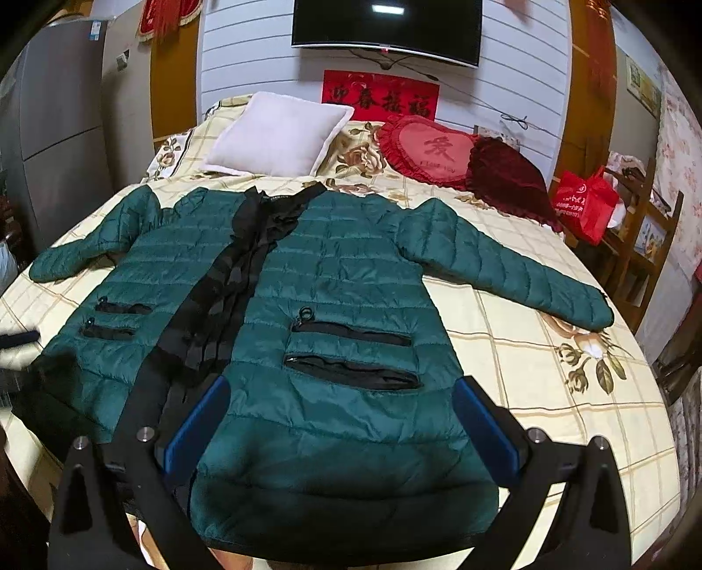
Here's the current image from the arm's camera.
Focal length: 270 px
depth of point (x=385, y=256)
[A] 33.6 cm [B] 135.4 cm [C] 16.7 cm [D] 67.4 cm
[A]
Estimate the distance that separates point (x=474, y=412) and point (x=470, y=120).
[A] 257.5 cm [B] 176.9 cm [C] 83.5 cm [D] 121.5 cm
[D]
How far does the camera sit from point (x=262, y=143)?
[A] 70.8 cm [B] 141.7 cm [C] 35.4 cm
[A]
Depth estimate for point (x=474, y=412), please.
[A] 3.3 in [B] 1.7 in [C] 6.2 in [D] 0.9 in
[A]
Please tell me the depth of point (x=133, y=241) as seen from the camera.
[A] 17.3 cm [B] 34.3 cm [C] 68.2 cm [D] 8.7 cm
[B]
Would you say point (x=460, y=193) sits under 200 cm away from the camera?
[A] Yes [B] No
[A]
